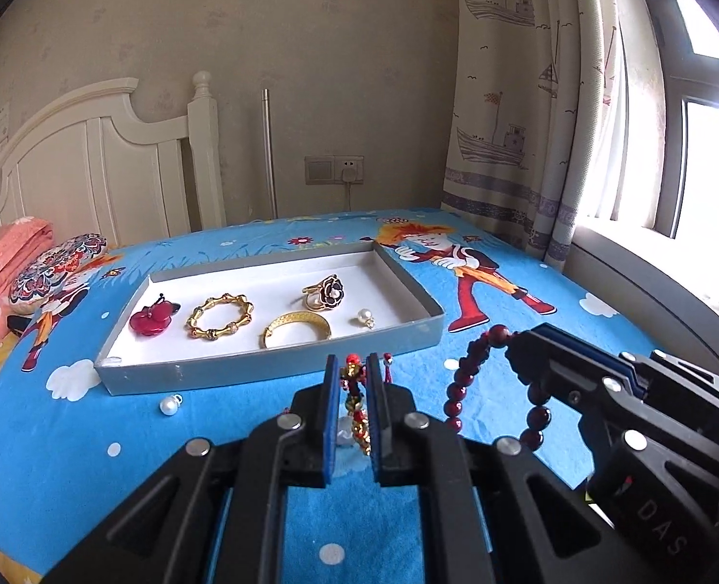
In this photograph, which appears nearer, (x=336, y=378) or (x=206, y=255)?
(x=336, y=378)

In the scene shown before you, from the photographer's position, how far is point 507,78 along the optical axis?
47.5 cm

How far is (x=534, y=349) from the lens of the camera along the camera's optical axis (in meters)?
0.101

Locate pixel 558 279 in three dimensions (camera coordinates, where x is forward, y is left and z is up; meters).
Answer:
(0.369, -0.293, 0.018)

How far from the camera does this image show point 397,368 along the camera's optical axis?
0.230 m

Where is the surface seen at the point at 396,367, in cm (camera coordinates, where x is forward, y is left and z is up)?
(23.1, -2.9, -6.0)

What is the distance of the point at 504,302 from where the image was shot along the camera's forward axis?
0.315 meters

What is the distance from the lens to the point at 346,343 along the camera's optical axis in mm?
215

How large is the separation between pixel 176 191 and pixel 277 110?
400mm

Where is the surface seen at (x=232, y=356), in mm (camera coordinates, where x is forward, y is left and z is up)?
(192, 88, -45)

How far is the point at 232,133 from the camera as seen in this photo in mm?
758

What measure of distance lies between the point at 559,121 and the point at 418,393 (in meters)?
0.466

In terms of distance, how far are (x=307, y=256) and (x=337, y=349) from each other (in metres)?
0.172

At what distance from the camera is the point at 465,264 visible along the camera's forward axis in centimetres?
40.0

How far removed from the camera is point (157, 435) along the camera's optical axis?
6.20 inches

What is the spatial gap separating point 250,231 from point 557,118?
574mm

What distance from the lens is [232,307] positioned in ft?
0.968

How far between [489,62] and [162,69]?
3.143 feet

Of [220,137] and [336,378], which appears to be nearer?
[336,378]

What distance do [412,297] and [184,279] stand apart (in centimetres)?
26.5

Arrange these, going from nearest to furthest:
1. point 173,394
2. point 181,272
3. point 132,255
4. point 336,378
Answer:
point 336,378
point 173,394
point 181,272
point 132,255

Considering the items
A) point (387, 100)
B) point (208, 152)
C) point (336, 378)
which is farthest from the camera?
point (387, 100)

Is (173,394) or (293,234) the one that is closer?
(173,394)
